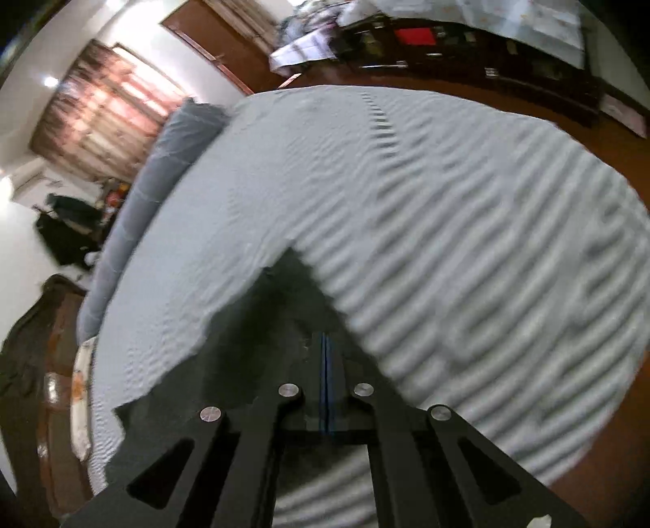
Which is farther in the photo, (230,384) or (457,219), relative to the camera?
(230,384)

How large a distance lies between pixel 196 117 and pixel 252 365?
92.5 cm

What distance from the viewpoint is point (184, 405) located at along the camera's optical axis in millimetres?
214

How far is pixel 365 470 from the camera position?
0.354ft

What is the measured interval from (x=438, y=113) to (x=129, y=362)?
0.657m

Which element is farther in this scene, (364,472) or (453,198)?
(453,198)

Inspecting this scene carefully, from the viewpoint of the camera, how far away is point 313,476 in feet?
0.397

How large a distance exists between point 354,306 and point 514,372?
0.105 m

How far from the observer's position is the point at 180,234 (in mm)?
451

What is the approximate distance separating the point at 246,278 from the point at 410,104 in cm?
26.0

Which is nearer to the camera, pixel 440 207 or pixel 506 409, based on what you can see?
pixel 506 409

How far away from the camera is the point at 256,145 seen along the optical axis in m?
0.418

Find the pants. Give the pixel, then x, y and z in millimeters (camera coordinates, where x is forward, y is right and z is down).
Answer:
(252, 345), at (193, -58, 57)

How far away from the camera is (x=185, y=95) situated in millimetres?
2080

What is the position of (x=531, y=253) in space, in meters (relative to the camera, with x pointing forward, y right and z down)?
(0.104, 0.116, -0.012)

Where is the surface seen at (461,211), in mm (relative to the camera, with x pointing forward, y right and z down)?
(141, 88, -41)

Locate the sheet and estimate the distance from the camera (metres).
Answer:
(446, 223), 0.144 metres

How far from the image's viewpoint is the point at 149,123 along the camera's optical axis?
2.063 m

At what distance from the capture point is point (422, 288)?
0.451 feet
